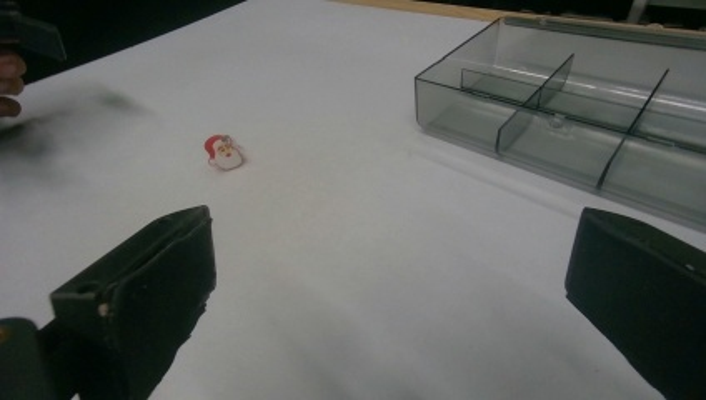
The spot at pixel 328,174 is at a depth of 24.9 centimetres.
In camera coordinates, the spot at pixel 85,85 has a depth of 41.8 centimetres.
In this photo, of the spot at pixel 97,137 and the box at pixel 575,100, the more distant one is the spot at pixel 97,137.
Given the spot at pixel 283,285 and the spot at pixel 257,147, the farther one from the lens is the spot at pixel 257,147.
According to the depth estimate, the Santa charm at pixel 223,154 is 25.8 centimetres from the camera.
